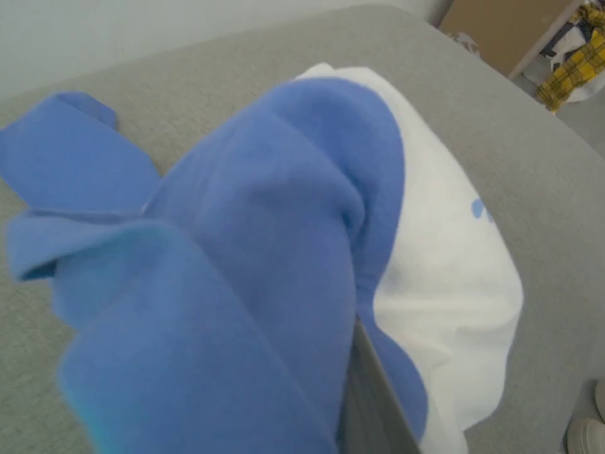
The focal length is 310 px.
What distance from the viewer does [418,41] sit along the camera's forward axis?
0.448 meters

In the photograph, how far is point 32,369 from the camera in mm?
152

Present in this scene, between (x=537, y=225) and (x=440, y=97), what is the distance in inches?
7.21

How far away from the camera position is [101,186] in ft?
0.671

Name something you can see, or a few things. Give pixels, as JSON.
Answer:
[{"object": "garment", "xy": [287, 220]}]

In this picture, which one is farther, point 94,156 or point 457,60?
point 457,60

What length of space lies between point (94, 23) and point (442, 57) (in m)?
0.453

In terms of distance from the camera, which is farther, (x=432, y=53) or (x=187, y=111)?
(x=432, y=53)

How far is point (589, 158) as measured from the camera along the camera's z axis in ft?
1.239

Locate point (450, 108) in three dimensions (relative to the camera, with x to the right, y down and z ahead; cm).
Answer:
(17.5, -14.0, 35.8)

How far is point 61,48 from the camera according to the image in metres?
0.346

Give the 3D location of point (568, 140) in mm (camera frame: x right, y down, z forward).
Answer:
(349, -114, 388)

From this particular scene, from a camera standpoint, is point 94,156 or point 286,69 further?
point 286,69

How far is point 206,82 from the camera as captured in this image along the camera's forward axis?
0.298 metres

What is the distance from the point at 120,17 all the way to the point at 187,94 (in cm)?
19.1

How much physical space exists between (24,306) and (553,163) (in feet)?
1.630

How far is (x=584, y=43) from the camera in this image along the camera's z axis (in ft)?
2.822

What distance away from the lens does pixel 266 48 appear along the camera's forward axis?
1.169 feet
